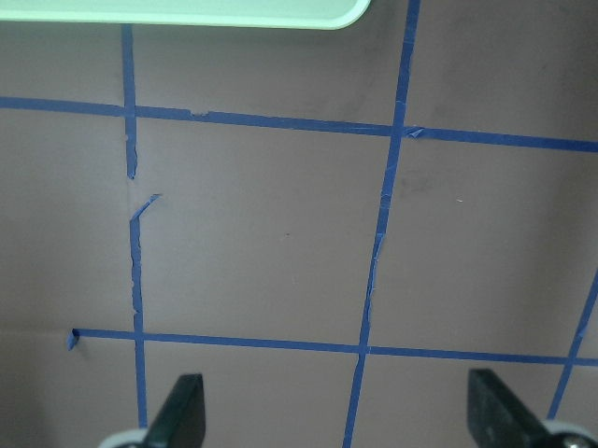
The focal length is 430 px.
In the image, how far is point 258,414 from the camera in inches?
19.78

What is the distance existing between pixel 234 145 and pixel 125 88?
106 millimetres

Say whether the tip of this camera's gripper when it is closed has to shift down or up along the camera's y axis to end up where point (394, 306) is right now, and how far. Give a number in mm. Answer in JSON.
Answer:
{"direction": "down", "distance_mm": 28}

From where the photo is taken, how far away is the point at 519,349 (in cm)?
48.0

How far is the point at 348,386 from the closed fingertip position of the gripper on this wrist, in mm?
357

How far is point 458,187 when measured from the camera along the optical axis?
1.368 feet

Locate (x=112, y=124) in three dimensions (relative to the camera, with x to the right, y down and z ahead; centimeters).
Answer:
(-16.9, -9.1, 39.1)

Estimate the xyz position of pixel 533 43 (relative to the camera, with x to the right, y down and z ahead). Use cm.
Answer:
(20.2, -15.9, 37.5)

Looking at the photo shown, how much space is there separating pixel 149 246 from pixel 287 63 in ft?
0.72

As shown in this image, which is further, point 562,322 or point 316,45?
point 562,322

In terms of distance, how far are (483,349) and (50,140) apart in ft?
1.60

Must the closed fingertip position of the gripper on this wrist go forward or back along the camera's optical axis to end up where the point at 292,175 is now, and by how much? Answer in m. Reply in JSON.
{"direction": "forward", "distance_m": 0.250}

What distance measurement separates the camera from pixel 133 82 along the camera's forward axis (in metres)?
0.38

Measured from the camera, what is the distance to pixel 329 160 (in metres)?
0.41

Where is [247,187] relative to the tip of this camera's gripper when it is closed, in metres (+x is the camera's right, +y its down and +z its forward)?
(-0.063, -0.094, 0.253)

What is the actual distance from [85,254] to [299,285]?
21.6 centimetres

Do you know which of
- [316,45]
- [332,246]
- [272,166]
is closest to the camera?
[316,45]

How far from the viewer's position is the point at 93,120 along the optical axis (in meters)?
0.39

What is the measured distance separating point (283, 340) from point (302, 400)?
8.4 centimetres

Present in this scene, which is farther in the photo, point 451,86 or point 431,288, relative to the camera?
point 431,288

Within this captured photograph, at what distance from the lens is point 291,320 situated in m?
0.46

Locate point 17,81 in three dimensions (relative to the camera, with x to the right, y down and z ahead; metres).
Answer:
(-0.248, -0.126, 0.377)

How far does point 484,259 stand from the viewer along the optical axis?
0.44 m

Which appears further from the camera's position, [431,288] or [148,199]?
[431,288]

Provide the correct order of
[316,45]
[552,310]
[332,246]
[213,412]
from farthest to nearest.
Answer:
[213,412], [552,310], [332,246], [316,45]

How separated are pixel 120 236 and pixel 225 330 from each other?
0.15m

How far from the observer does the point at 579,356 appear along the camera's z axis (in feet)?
1.59
